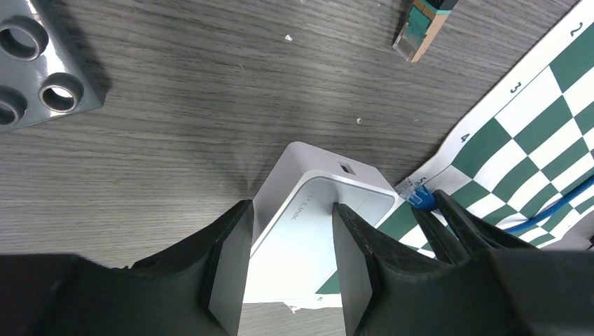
Identify the one closer to the camera: the spot at pixel (83, 100) or the spot at pixel (117, 233).

the spot at pixel (83, 100)

Need depth of the spot at pixel (134, 151) from the camera.

approx. 4.7 inches

Estimate how far from the lens the spot at pixel (314, 155) is.

approx. 5.6 inches

